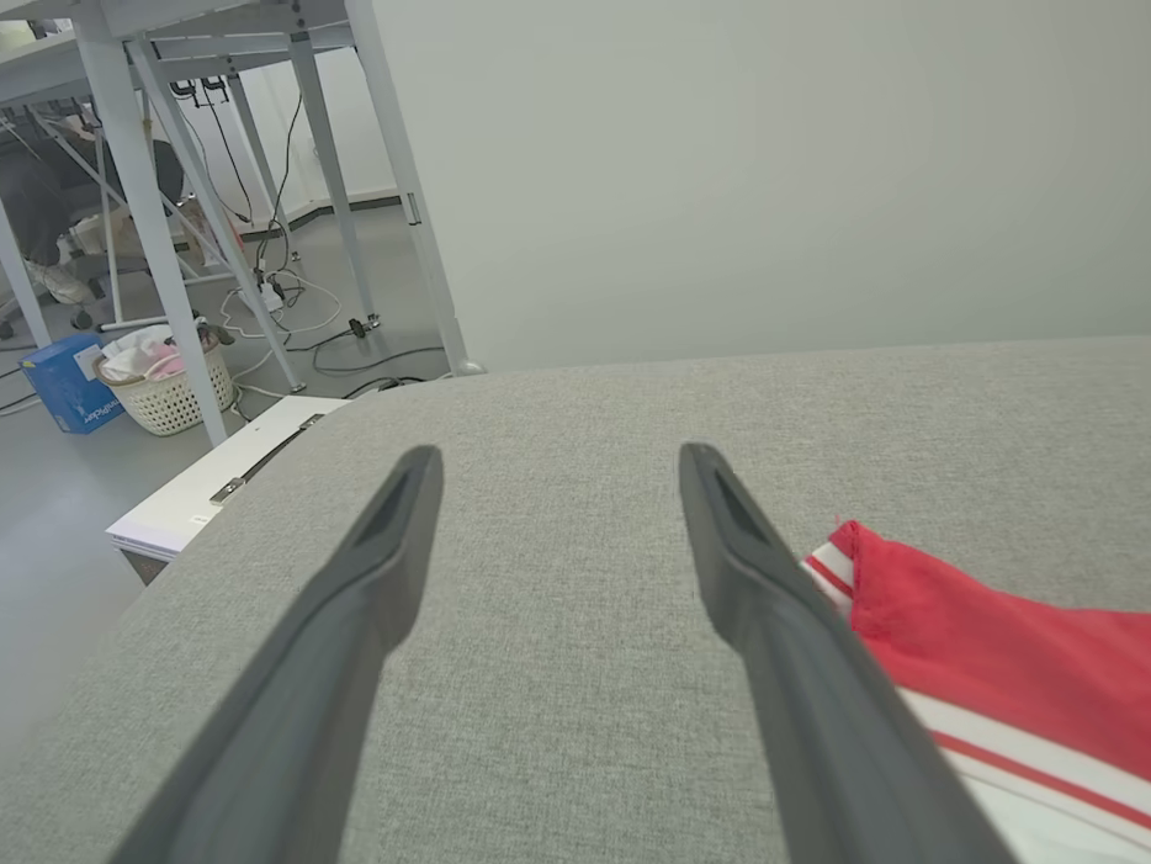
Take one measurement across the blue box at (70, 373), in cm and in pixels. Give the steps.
Actual size ≈ 21.2 cm
Opposite edges: (55, 343), (97, 427)
Apparent size = √((97 - 55)² + (427 - 343)²) = 94 px
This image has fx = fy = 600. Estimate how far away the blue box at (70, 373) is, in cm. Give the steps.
Distance from the camera = focal length · actual size / apparent size = 600 · 21.2 / 94 = 135.3 cm
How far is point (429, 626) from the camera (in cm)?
26.8
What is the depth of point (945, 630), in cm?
18.1
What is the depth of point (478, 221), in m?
0.658
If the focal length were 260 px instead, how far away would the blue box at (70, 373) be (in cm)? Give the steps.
Distance from the camera = focal length · actual size / apparent size = 260 · 21.2 / 94 = 58.6 cm
